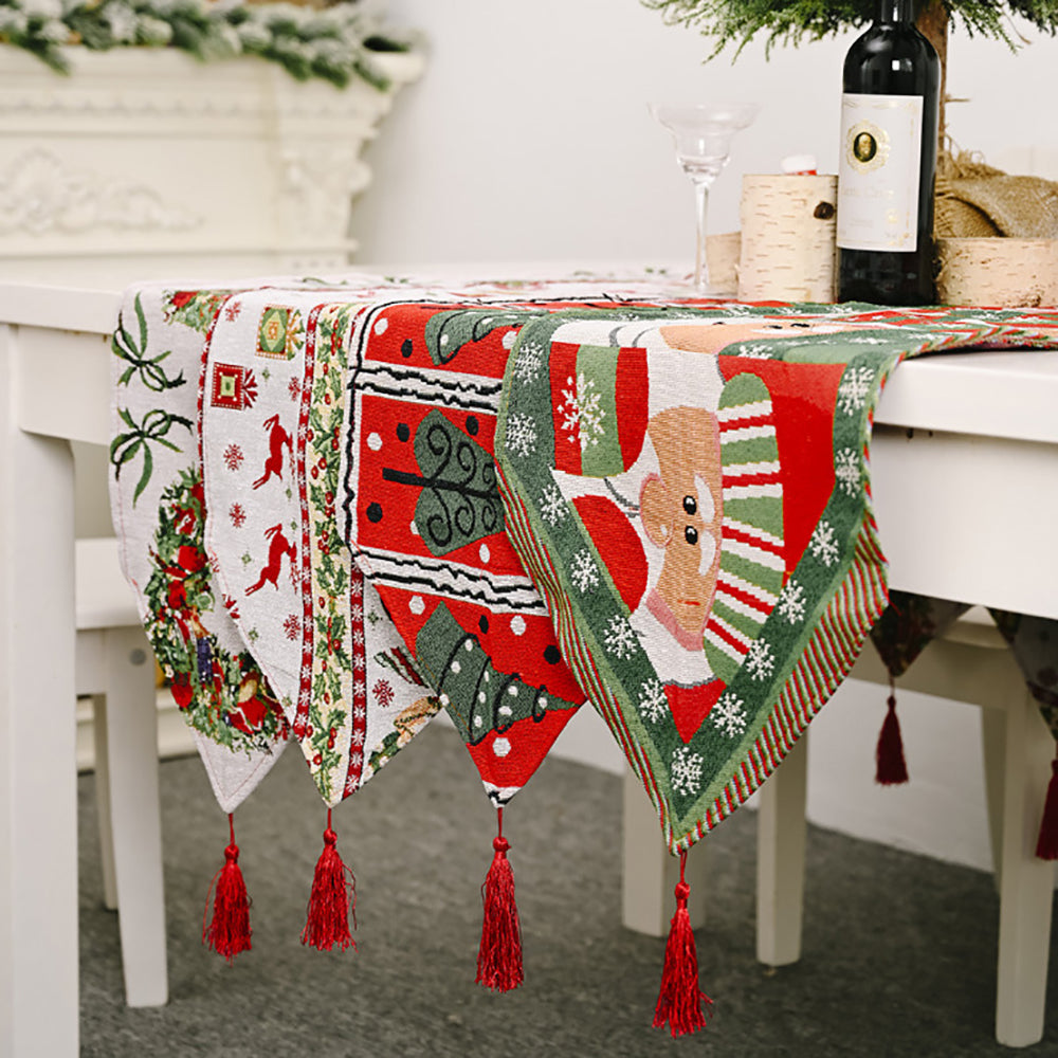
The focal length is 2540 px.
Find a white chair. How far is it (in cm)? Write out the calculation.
Location: (123, 764)
Edges: (101, 539), (148, 1005)
Apparent size = sqrt((148 - 101)**2 + (1005 - 539)**2) = 468 px
Actual size ~ 44.8 cm
Distance from the camera = focal length * actual size / apparent size = 2540 * 44.8 / 468 = 243.1 cm
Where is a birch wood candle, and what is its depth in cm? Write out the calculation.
Location: (787, 238)
Edges: (783, 301), (791, 176)
Apparent size = sqrt((791 - 783)**2 + (301 - 176)**2) = 125 px
Actual size ~ 9.5 cm
Distance from the camera = focal length * actual size / apparent size = 2540 * 9.5 / 125 = 193.0 cm
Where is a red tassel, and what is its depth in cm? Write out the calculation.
Location: (681, 971)
Edges: (681, 849), (681, 1035)
Apparent size = 1035 - 849 = 186 px
Actual size ~ 11.8 cm
Distance from the camera = focal length * actual size / apparent size = 2540 * 11.8 / 186 = 161.1 cm
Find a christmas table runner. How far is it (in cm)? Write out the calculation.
Location: (178, 539)
Edges: (135, 289), (233, 809)
Apparent size = sqrt((233 - 135)**2 + (809 - 289)**2) = 529 px
Actual size ~ 40.7 cm
Distance from the camera = focal length * actual size / apparent size = 2540 * 40.7 / 529 = 195.4 cm
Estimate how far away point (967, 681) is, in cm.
232.2
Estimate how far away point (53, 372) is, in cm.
210.3
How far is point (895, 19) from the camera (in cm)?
183.9
